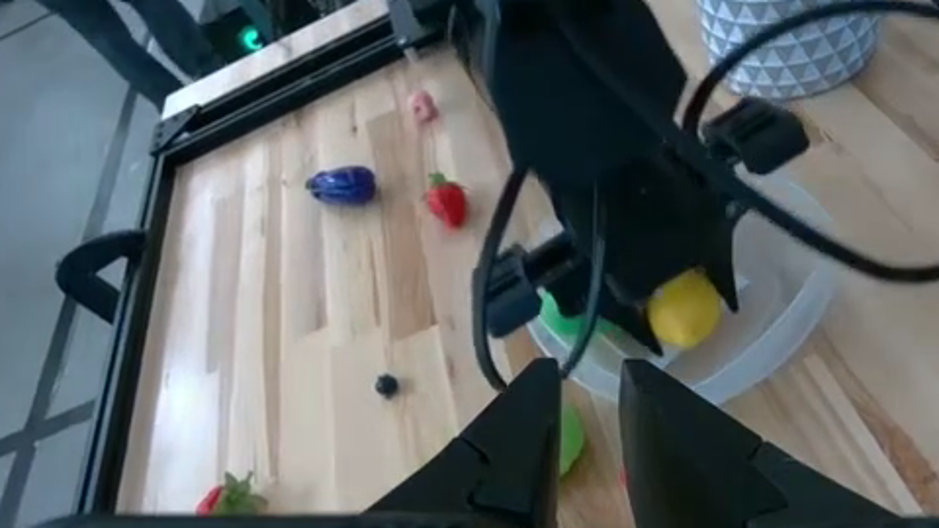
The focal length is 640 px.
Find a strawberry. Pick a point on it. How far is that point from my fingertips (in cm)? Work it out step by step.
Where the fingertips would meet: at (601, 392), depth: about 11.0 cm
Strawberry: at (445, 196), depth: about 50.3 cm
Ahead = object depth - fingertip depth = 50.3 - 11.0 = 39.3 cm
Right of the fingertips: about -8.8 cm
Down from the fingertips: about -8.7 cm
Straight-line distance = sqrt(ahead^2 + right^2 + down^2) = sqrt(39.3^2 + (-8.8)^2 + (-8.7)^2) = 41.2 cm
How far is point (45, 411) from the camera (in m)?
1.907
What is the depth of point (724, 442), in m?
0.075
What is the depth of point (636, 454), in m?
0.092
